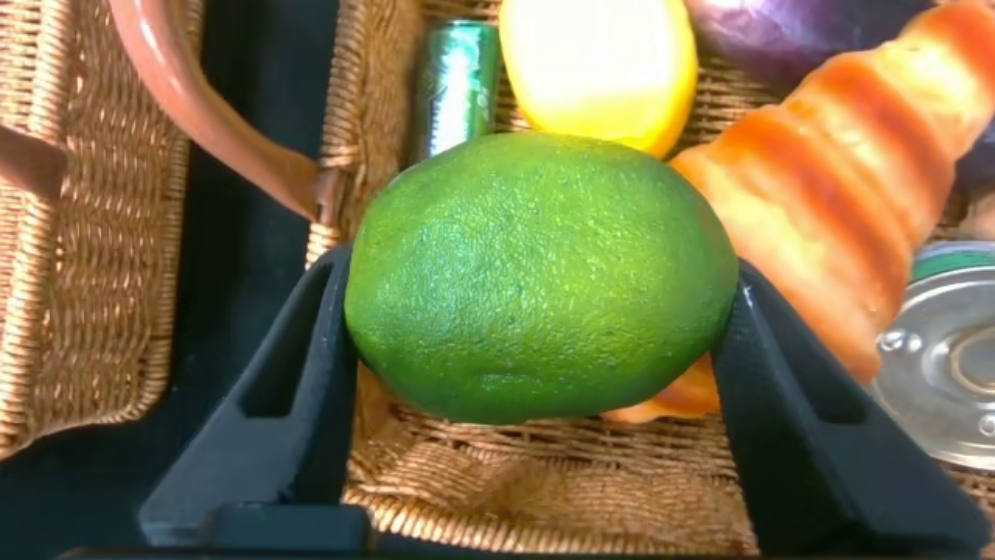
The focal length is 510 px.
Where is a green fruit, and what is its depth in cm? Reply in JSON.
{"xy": [544, 274], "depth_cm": 8.6}
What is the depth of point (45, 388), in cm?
16.4
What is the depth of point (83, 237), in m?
0.17
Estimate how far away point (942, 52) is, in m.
0.13
